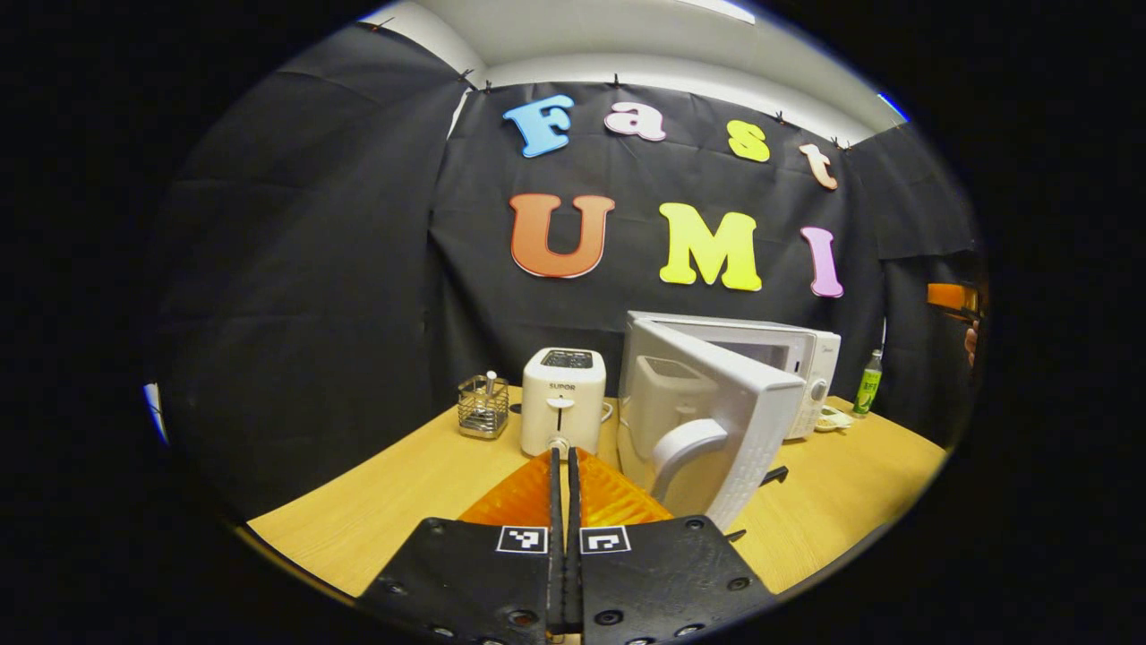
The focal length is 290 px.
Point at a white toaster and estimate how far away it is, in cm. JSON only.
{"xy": [562, 379], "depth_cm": 37.0}
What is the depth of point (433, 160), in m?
0.751
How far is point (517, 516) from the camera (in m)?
0.080
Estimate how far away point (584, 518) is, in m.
0.078
